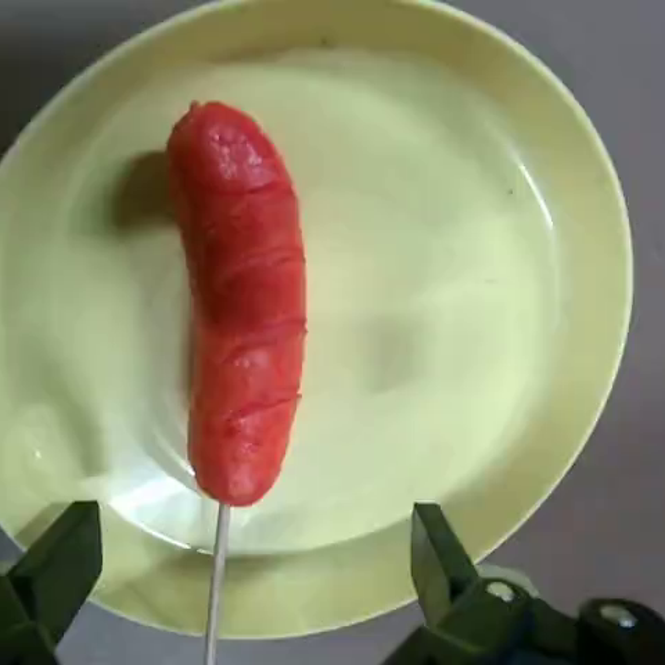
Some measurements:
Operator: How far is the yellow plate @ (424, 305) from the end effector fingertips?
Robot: 7.9 centimetres
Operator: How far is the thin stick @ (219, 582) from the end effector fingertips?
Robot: 2.4 centimetres
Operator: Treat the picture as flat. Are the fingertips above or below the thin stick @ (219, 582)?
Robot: above
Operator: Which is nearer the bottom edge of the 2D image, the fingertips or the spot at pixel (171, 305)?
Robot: the fingertips
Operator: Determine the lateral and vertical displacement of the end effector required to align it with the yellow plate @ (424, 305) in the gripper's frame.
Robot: right 4.9 centimetres, up 6.0 centimetres
